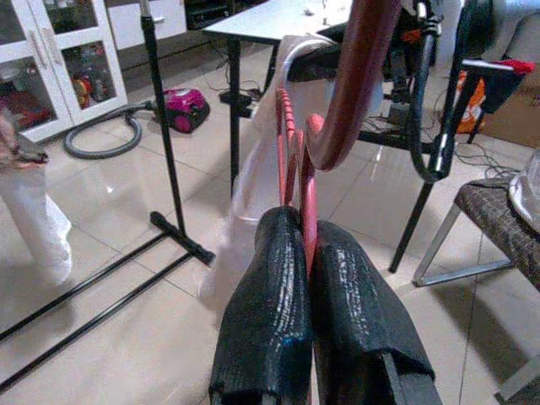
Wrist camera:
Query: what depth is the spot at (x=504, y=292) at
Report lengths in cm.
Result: Maybe 111.6 centimeters.
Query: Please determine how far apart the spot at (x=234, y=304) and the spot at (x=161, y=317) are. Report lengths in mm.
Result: Roughly 993 millimeters.
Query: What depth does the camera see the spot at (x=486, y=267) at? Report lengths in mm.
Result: It's 1146 millimeters away.
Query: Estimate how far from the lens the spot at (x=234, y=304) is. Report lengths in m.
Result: 0.067 meters or so.
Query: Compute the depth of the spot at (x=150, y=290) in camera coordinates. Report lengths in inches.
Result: Roughly 40.3 inches from the viewpoint.
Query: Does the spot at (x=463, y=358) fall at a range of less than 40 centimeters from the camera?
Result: no
